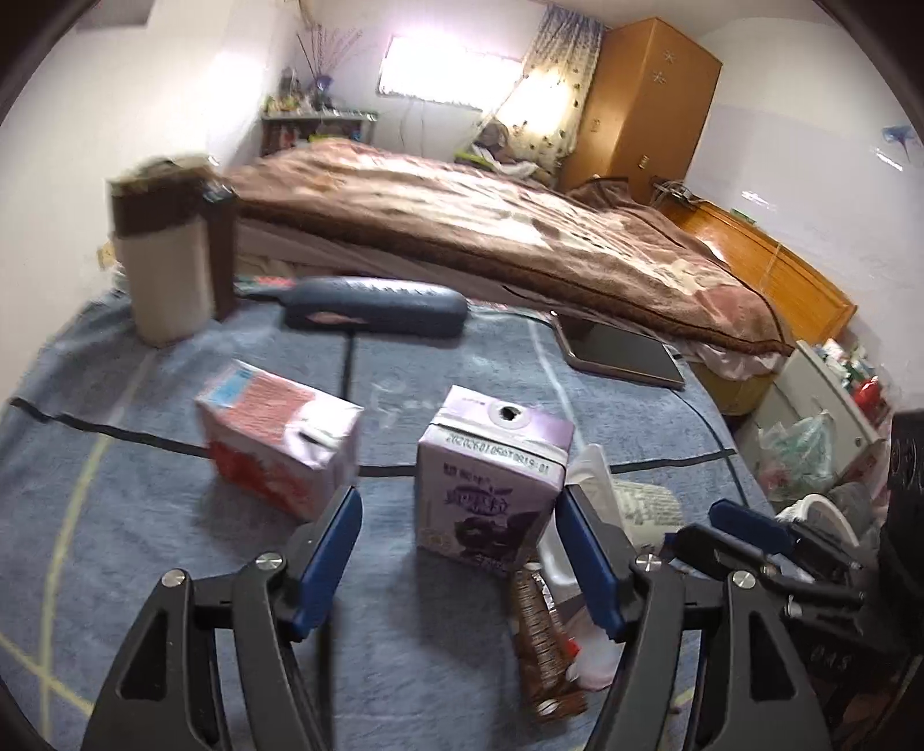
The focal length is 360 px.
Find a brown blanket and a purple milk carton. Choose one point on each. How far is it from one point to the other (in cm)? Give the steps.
Brown blanket: at (592, 249), depth ≈ 88.0 cm
Purple milk carton: at (492, 460), depth ≈ 11.3 cm
Gap across the image ≈ 56.9 cm
Depth gap = 88.0 - 11.3 = 76.7 cm
Straight-line distance = √(gap across the image² + depth gap²) = √(56.9² + 76.7²) = 95.5 cm
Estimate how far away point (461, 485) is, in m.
0.121
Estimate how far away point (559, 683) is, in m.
0.110
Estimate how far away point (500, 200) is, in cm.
114.1
